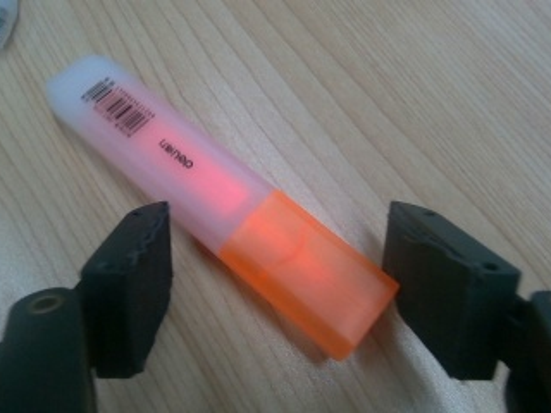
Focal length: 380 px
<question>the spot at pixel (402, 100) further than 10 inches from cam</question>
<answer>no</answer>
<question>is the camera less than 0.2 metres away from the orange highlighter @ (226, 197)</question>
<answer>yes</answer>
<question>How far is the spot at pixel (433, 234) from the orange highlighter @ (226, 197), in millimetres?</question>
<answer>50 millimetres</answer>
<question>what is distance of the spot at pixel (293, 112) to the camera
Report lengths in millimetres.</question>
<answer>129 millimetres</answer>
